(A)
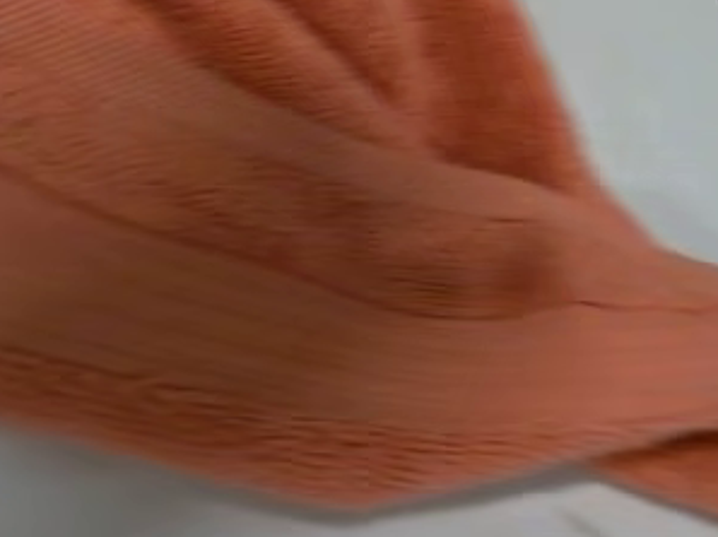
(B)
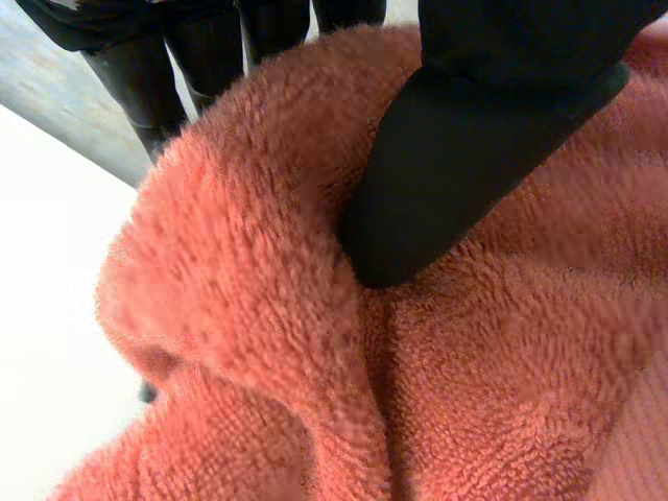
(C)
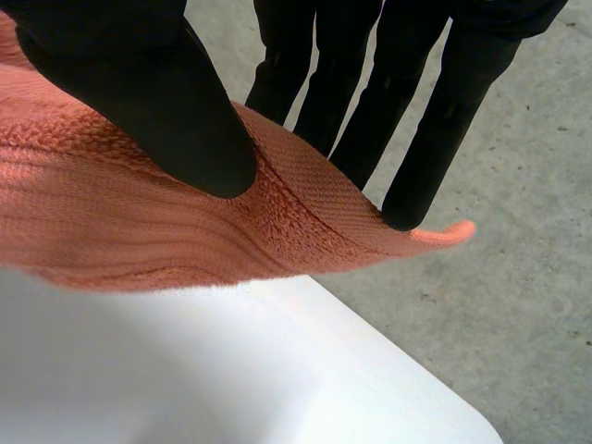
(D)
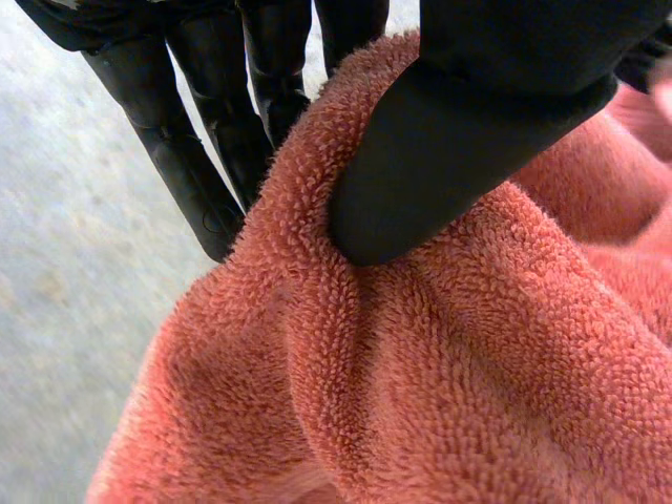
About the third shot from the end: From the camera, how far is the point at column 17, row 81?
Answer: About 51 centimeters.
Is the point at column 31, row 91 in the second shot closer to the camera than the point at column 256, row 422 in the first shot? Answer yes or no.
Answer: No.
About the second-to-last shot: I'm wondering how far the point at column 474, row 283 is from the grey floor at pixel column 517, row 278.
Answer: About 7 centimeters.
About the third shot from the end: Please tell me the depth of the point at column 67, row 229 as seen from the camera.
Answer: About 52 centimeters.
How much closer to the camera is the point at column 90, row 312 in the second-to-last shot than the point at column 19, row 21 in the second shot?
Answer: 15 centimeters.
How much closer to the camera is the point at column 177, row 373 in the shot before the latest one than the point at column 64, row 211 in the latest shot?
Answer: 26 centimeters.
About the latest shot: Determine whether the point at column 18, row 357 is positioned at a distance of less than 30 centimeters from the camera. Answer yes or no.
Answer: No.
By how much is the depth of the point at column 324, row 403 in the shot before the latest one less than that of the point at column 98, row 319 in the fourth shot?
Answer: 18 centimeters.
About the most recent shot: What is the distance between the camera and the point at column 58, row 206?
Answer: About 60 centimeters.
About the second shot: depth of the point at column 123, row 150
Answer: About 52 centimeters.
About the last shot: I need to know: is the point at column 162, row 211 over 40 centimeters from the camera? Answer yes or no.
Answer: Yes.
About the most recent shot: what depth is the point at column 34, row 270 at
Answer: About 59 centimeters.
